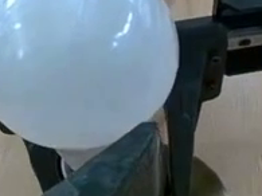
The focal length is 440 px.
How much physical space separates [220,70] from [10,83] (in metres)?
0.11

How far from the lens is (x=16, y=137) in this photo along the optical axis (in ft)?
0.94

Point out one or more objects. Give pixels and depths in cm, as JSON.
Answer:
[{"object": "bulb", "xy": [75, 51], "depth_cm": 11.9}]

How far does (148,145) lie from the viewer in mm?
90

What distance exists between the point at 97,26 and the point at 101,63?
0.40 inches

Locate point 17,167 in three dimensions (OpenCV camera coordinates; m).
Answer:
(-0.064, 0.040, 0.270)

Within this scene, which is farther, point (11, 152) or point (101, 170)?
point (11, 152)

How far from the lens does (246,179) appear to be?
0.776 feet

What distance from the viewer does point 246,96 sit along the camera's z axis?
0.27 meters

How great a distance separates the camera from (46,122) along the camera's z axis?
4.96 inches

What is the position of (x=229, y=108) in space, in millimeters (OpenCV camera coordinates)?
(62, 6, 270)

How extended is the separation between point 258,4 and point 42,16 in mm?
110

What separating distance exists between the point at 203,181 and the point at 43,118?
12.1 cm

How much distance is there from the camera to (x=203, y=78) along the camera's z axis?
7.52 inches

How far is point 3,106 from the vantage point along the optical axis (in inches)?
4.98

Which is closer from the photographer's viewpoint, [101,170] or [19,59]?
[101,170]

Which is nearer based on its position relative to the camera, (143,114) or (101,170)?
(101,170)

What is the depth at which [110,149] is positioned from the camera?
8.8cm
